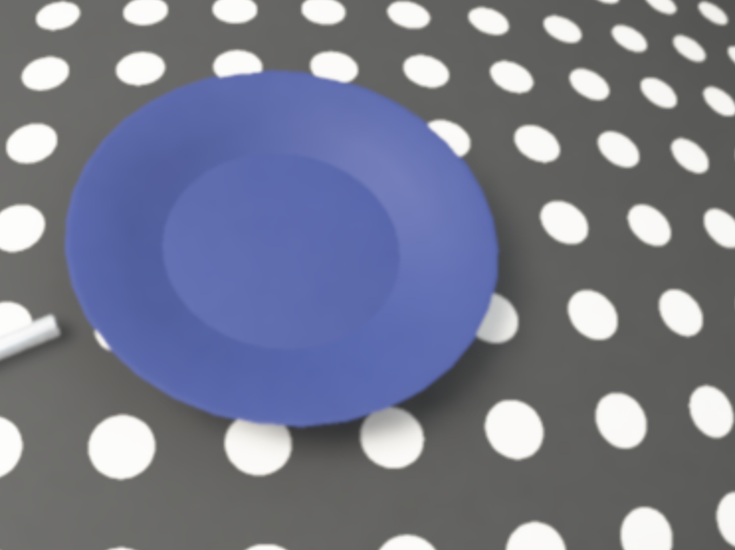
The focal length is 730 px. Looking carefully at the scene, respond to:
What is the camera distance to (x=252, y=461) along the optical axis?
280 mm

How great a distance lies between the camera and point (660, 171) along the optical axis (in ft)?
1.367

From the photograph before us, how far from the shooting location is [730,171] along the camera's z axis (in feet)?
1.418

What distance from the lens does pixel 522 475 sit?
0.298 meters

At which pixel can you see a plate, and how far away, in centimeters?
(282, 248), 33.3 centimeters

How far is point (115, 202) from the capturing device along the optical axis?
31.8 cm

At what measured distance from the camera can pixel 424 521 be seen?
0.280m

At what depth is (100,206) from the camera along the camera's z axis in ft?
1.022
